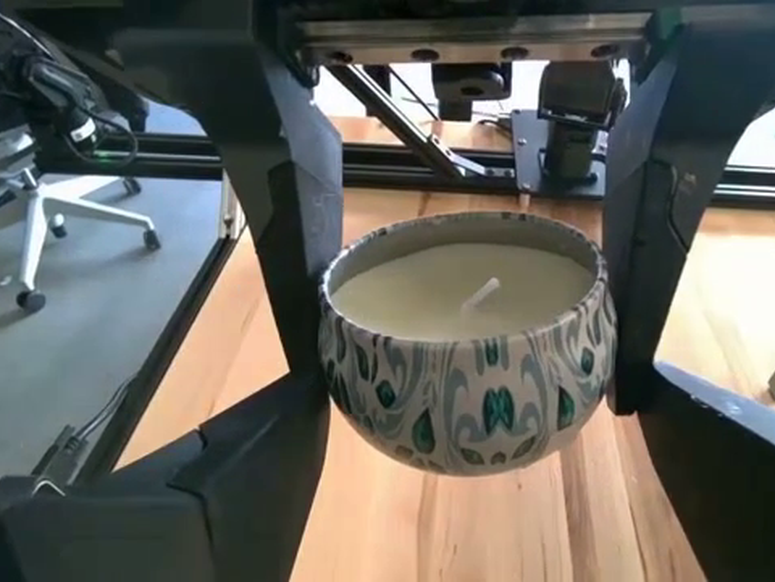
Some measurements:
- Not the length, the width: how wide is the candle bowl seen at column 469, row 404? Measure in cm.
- roughly 5.7 cm
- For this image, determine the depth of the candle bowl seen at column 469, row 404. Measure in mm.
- It's roughly 88 mm from the lens.
